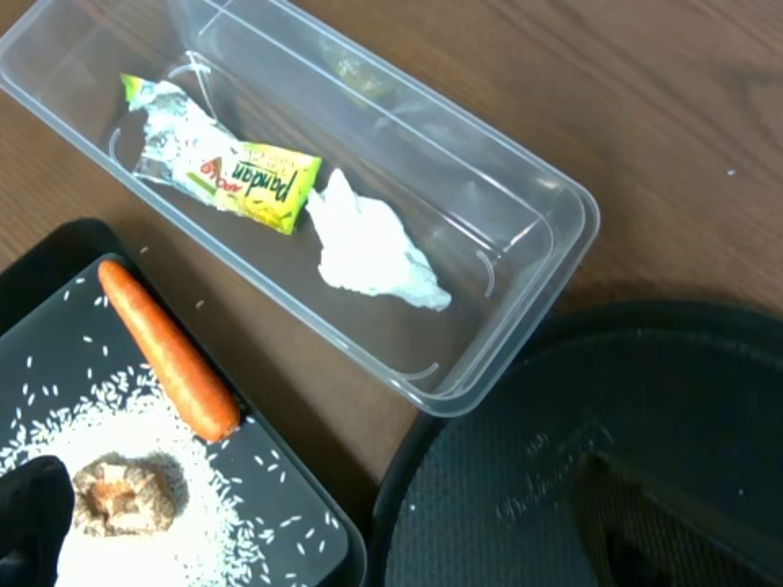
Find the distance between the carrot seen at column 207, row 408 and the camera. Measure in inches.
12.1 in
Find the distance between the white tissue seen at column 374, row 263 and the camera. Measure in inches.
12.4 in
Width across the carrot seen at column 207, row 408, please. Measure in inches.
1.0 in
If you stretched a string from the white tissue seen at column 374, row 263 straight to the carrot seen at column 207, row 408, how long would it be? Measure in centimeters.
12.9 cm
